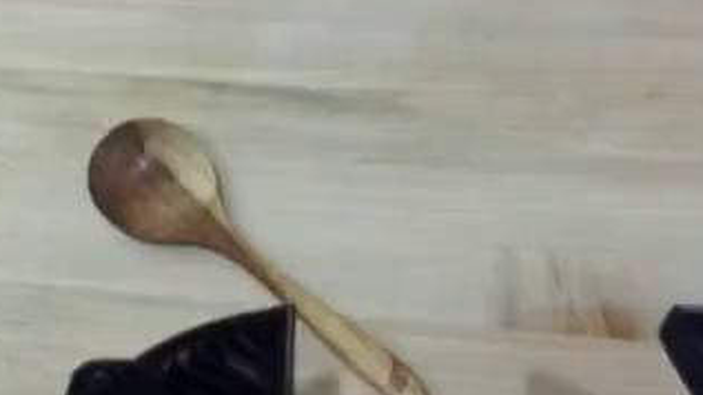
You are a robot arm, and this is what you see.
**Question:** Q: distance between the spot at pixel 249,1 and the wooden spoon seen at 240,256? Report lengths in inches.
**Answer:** 6.7 in

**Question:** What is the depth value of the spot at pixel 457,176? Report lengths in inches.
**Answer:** 19.0 in

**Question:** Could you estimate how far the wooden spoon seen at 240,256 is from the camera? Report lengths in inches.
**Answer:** 18.3 in

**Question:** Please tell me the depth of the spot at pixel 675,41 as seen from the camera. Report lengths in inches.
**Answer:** 19.9 in

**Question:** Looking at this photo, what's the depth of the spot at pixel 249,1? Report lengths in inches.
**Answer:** 20.7 in

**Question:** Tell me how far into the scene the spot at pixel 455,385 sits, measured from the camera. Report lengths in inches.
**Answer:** 17.4 in

